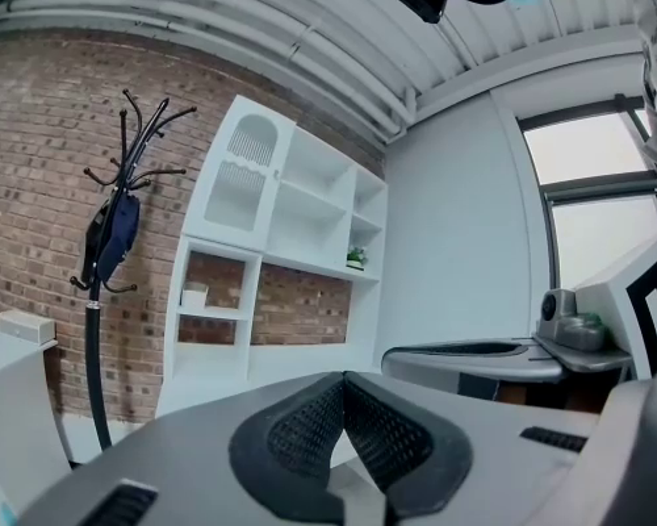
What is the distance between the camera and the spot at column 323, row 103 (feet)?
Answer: roughly 4.5 feet
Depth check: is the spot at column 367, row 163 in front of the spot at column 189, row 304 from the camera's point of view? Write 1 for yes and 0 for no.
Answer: 0
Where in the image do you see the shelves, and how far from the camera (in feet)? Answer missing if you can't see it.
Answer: column 277, row 230, 3.5 feet
